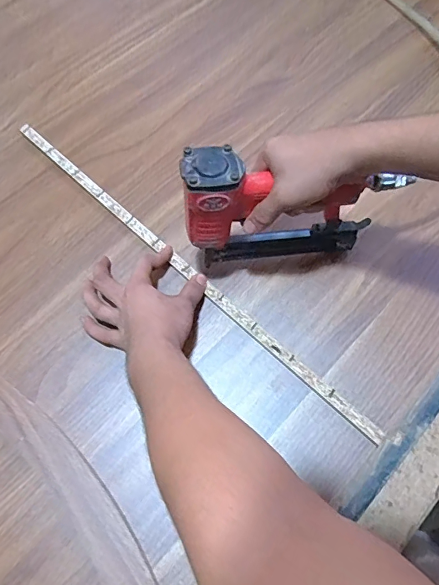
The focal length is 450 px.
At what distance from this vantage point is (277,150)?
1.454 feet

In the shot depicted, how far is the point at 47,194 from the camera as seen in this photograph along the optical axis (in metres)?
0.645

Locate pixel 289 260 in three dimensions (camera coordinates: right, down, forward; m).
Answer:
(0.092, -0.043, 0.582)

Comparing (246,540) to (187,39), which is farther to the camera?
(187,39)

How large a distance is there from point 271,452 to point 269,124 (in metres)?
0.531

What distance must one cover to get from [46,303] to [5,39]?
502 millimetres

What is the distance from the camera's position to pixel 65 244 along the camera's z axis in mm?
617

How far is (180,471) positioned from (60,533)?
0.279m

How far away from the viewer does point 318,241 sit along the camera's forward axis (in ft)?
1.857

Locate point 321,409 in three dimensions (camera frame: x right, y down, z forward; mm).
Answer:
(119, 136, 523)

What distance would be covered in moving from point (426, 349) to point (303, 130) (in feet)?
1.228

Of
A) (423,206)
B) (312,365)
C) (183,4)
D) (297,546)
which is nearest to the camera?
(297,546)

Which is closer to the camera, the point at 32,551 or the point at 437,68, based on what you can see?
the point at 32,551

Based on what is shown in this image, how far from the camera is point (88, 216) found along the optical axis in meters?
0.628

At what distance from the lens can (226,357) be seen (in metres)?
0.545

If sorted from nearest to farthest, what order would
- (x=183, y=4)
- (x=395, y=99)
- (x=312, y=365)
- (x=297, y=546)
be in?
(x=297, y=546)
(x=312, y=365)
(x=395, y=99)
(x=183, y=4)

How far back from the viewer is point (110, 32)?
766 millimetres

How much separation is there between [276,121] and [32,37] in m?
0.449

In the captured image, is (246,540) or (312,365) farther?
(312,365)

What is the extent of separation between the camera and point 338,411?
515mm

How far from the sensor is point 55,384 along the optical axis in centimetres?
53.9

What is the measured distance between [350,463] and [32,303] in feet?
1.420

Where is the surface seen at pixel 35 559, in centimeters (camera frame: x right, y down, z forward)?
(-18.9, 27.4, 47.1)
